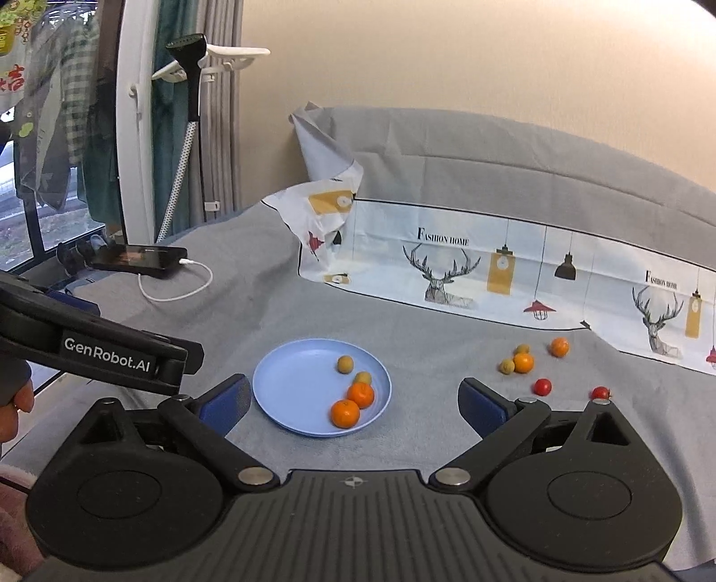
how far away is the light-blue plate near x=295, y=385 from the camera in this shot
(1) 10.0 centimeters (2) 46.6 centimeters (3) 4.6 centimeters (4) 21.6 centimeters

(2) 46.6 centimeters

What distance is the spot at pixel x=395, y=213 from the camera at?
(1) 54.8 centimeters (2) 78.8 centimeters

(2) 78.8 centimeters

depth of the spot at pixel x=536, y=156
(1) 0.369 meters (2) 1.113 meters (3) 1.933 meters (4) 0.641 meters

(4) 0.641 meters

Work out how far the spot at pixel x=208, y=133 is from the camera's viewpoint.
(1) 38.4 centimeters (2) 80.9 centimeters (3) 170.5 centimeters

(2) 80.9 centimeters

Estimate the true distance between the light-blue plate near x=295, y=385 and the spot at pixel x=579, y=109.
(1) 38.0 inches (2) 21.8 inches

(1) 38.0 inches

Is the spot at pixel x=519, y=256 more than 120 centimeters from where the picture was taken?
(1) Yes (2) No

(2) No

